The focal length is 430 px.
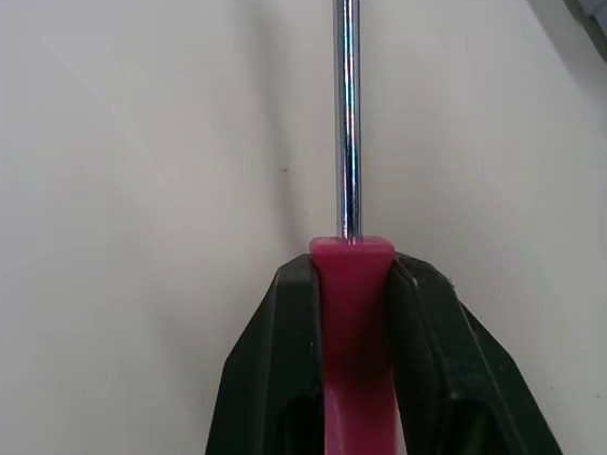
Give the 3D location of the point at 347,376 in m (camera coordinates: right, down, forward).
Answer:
(0.009, 0.031, 0.089)

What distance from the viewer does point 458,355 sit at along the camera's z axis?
62 mm

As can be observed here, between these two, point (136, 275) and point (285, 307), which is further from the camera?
point (136, 275)

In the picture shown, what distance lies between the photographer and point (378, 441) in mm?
91

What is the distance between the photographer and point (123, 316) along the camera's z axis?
111 mm

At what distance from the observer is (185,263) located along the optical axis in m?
0.114

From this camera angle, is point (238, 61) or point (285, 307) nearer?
point (285, 307)

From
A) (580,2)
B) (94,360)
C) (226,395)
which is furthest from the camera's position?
(580,2)

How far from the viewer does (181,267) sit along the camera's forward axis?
114 mm

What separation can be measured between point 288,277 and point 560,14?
0.126 meters

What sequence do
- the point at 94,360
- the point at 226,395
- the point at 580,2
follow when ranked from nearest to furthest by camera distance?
1. the point at 226,395
2. the point at 94,360
3. the point at 580,2

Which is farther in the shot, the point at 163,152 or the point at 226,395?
the point at 163,152

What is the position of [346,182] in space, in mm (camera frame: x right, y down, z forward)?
(10, -10, 94)

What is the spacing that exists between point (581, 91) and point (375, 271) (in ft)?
0.320

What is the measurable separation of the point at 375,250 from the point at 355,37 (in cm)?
4.4

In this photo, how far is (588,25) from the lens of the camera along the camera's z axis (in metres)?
0.131

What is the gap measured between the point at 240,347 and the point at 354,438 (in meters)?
0.041

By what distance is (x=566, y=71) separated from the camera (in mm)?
129

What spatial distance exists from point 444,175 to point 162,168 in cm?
8.0

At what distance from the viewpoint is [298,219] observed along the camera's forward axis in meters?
0.118

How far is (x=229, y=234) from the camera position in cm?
11.6

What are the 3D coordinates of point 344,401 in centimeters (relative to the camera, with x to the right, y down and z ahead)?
(0.9, 3.7, 8.9)

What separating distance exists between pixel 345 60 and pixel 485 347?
6.2 centimetres
